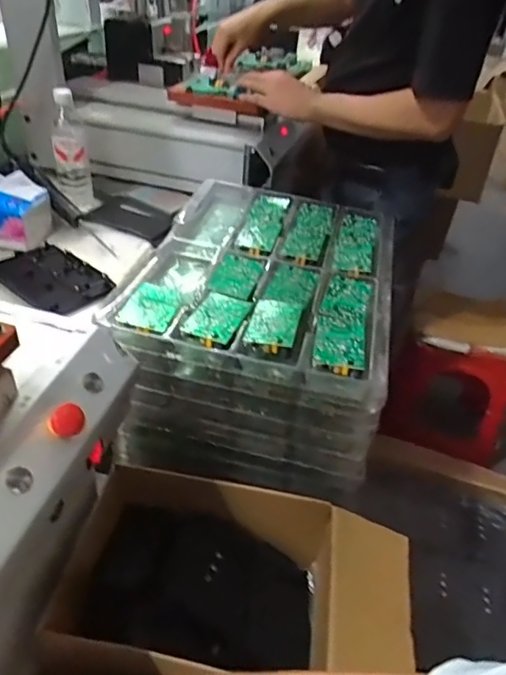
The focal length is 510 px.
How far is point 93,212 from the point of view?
1073mm

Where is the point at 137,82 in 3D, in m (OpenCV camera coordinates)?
(-0.267, -0.588, 1.179)

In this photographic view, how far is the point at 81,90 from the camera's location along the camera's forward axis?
1.115m

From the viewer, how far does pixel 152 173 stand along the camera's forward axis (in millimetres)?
1016

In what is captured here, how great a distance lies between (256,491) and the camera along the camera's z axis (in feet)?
2.250

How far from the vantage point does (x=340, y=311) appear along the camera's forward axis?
674 mm

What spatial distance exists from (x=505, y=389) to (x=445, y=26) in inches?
34.62

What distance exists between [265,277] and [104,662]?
499 millimetres

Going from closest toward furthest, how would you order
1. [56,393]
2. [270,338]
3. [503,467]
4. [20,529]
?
[20,529]
[56,393]
[270,338]
[503,467]

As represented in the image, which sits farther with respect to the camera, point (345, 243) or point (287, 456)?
point (345, 243)

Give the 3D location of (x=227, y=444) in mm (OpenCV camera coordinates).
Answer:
(-34, 144, 688)

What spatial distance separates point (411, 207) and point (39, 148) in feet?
2.571

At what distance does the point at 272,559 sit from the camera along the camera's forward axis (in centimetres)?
69.8

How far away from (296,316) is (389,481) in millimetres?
525

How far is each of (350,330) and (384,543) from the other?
282 mm

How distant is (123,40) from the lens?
1.132m

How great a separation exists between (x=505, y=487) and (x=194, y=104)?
98.6 cm

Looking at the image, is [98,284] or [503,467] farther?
[503,467]

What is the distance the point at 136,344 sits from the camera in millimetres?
628

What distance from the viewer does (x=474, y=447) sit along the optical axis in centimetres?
160.1

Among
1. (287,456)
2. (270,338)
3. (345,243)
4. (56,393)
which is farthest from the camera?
(345,243)

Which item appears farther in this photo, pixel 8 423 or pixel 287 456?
pixel 287 456

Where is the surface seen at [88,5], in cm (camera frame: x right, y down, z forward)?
(-74.2, -149.9, 230.6)
